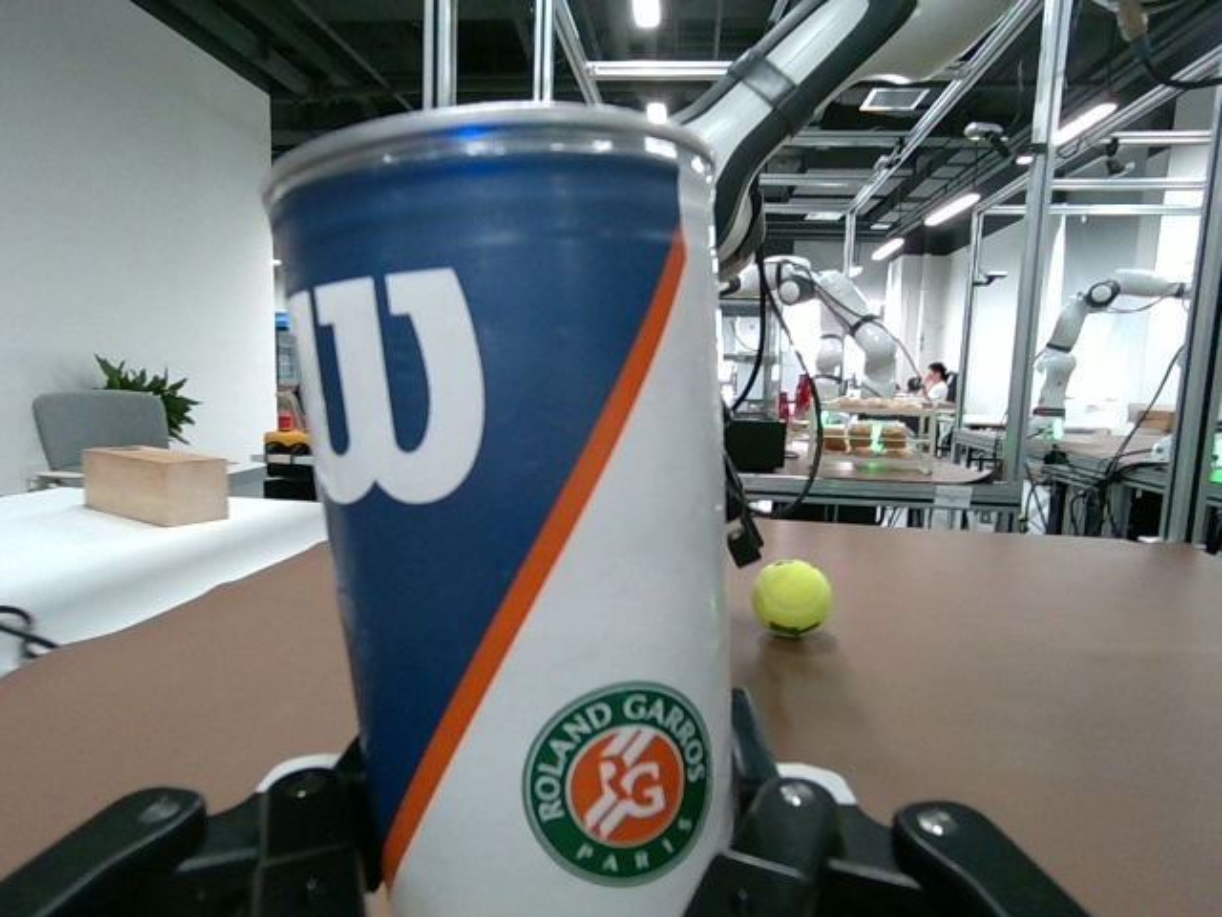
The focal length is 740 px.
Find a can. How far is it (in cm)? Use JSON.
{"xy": [503, 287], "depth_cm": 9.2}
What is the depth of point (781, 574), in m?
0.639
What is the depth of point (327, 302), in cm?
9.7
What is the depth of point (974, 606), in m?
0.754
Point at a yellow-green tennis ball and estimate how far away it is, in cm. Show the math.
Pixel: (791, 593)
Edge pixels: (753, 598), (831, 598)
Size in the image = 831 - 753 = 78 px
Actual size ≈ 6.6 cm
Distance from the camera = focal length * actual size / size in the image = 740 * 6.6 / 78 = 62.6 cm
